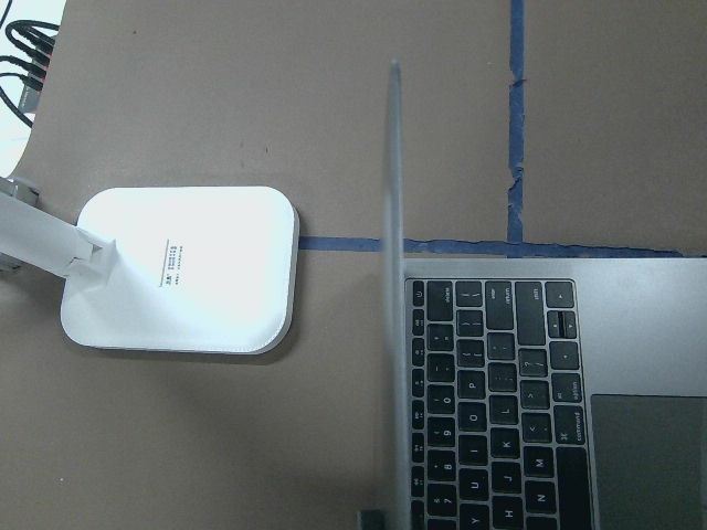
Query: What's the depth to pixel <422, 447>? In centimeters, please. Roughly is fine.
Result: 32 cm
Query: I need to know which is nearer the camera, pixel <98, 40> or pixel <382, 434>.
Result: Pixel <382, 434>
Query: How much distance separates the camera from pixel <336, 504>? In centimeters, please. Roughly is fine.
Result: 32 cm
